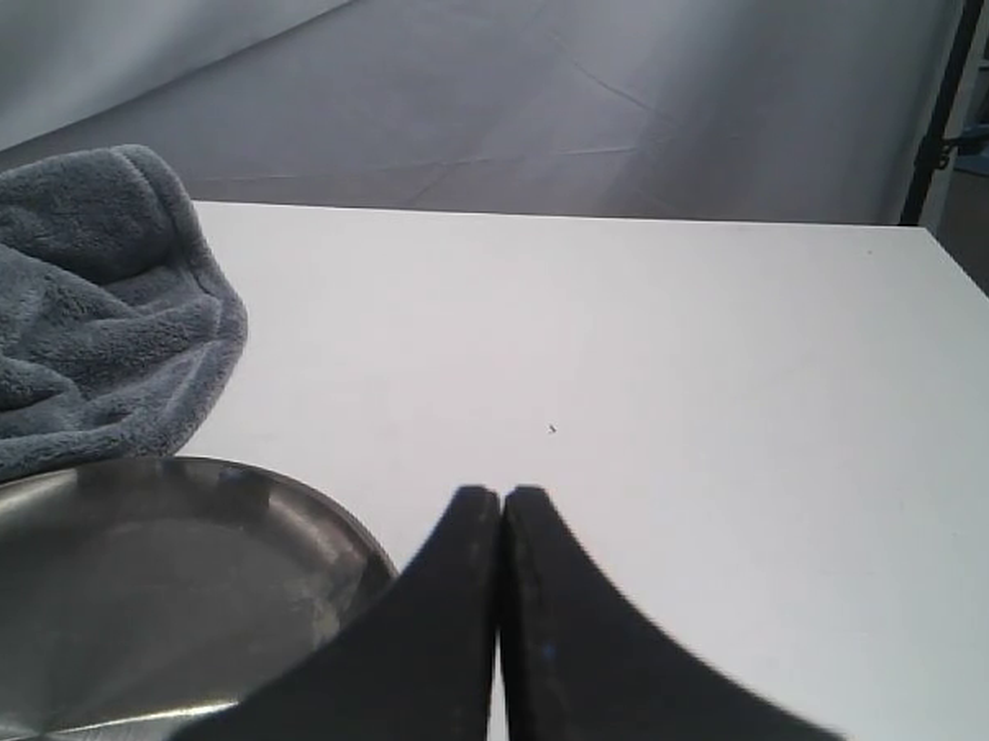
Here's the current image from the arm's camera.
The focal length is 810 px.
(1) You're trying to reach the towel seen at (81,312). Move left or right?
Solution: Left.
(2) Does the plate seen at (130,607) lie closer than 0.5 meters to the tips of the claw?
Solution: Yes.
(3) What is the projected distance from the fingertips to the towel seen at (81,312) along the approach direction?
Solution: 33.3 centimeters.
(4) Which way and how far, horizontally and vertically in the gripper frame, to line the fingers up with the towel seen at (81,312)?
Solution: 22.3 centimeters to the left, 5.8 centimeters down.
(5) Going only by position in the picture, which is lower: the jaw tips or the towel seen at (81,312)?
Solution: The jaw tips.
